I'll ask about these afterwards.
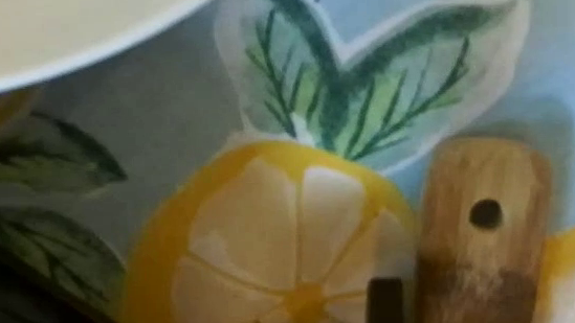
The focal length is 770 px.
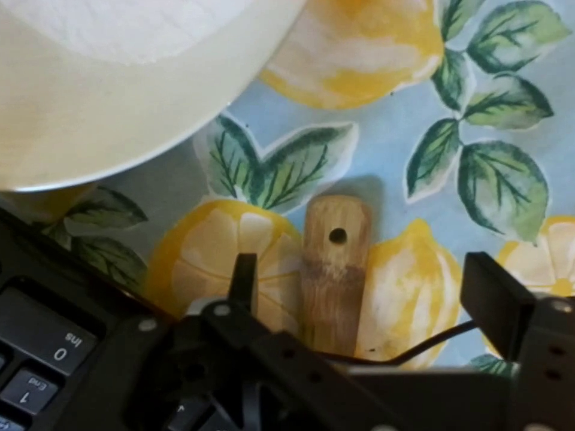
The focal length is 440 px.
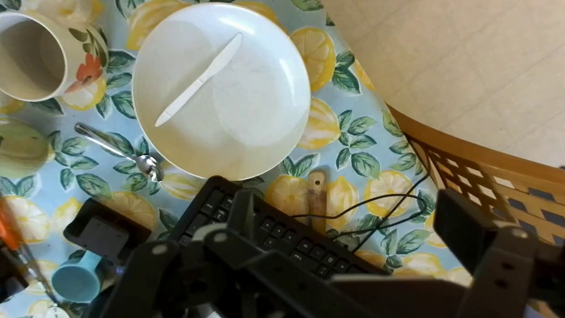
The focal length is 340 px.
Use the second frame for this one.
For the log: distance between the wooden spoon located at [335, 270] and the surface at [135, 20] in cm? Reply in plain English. My estimate is 11.7 cm.
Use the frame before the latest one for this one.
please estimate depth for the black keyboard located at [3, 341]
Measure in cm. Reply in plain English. About 13.6 cm from the camera.
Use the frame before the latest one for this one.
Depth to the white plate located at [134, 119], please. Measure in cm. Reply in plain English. Around 14.1 cm.
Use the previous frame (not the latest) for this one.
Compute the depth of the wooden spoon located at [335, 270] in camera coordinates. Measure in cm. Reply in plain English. It's roughly 18.1 cm from the lens.
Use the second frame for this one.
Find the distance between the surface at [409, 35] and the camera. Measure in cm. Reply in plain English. 16.4 cm.
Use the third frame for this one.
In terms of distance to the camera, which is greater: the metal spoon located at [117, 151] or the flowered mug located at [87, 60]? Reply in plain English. The farther one is the metal spoon.
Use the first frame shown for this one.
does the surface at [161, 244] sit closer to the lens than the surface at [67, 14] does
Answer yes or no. No.
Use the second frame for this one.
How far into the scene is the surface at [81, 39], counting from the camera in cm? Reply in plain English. Maybe 14.5 cm.
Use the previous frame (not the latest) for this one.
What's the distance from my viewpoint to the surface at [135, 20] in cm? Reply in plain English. 14.5 cm from the camera.
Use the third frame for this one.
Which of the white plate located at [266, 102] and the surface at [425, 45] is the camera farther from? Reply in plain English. The surface at [425, 45] is further away.
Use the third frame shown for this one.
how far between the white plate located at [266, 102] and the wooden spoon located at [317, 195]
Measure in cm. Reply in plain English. About 15.4 cm apart.
